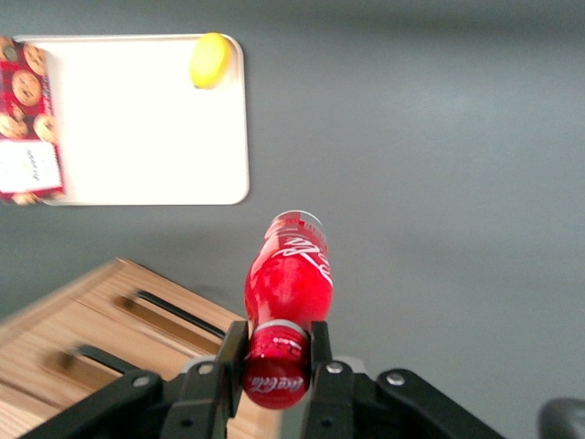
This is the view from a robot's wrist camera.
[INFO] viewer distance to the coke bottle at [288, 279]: 17 cm
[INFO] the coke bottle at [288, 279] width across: 4 cm
